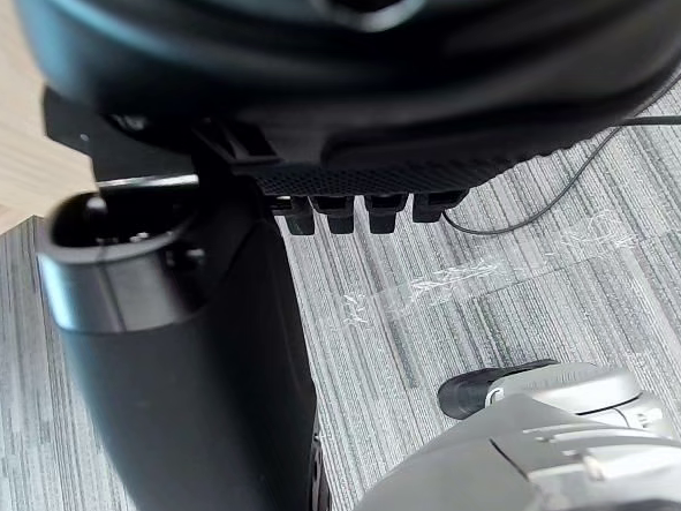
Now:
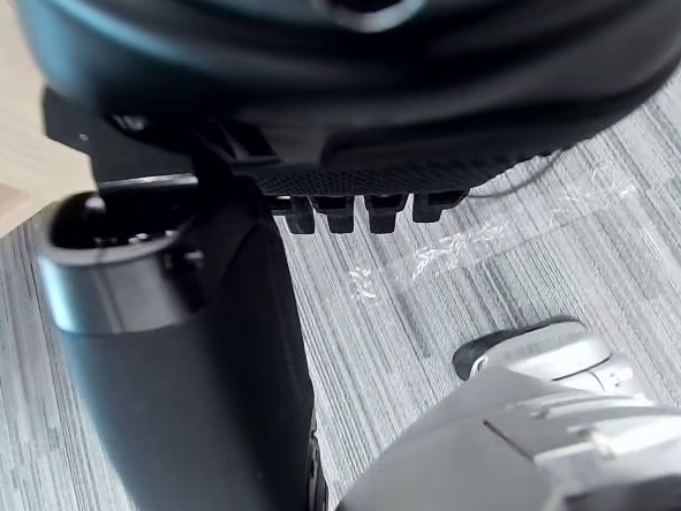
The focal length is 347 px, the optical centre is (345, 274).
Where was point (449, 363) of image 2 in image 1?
[435, 396]
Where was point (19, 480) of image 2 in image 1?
[8, 469]
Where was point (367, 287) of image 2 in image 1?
[360, 312]
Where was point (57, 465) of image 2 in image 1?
[46, 457]
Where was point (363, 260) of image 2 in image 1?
[359, 284]
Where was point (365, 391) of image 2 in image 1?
[350, 415]
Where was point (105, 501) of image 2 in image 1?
[90, 498]
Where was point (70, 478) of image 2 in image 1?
[58, 471]
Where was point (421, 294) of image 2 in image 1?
[412, 324]
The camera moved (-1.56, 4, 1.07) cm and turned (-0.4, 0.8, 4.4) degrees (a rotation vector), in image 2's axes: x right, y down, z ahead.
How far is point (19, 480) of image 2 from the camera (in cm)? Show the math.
In image 1: (8, 469)
Lens distortion: too large to triangulate
Depth by eye ≈ 82.2 cm
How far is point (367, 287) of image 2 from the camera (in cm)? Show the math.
In image 1: (360, 312)
Lens distortion: small
Without the rotation = (360, 312) rotated by (0.4, -0.8, -4.4) degrees = (358, 308)
Parallax in y = 308 - 287 = 21 px
Pixels from centre = 308 - 274 = 34 px
Depth = (focal length × move down - pixels from centre × move ahead) / parallax = (347 × 4 - 34 × 1.07) / 21 = (1388 - 36.38) / 21 = 1351.62 / 21 = 64.4 cm
